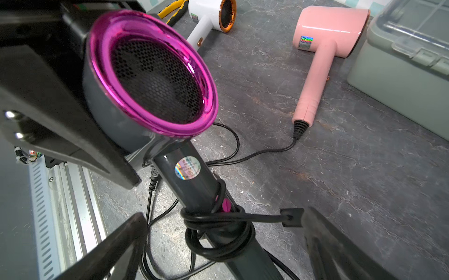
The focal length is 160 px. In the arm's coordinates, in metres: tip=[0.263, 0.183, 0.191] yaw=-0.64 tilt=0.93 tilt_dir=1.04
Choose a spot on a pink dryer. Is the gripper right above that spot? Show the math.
Pink dryer: at (325, 31)
Spot straight below the gripper: (225, 224)
Error right in the image ≈ 0.180 m
Error up in the image ≈ 0.299 m
Image right, in the arm's axes = (cos(yaw), sin(yaw)) = (cos(-0.64), sin(-0.64)) = (0.802, -0.597)
Image up, in the arm's axes = (-sin(yaw), cos(yaw)) = (0.597, 0.802)
Move = error right × image right + error up × image up = 0.180 × (0.802, -0.597) + 0.299 × (0.597, 0.802) = (0.323, 0.132) m
Target = tip + move = (0.263, 0.183) + (0.323, 0.132) = (0.586, 0.315) m
Distance to move = √(0.323² + 0.132²) = 0.349 m
Lined up (within 0.02 m)? 0.349 ≥ 0.02, so no
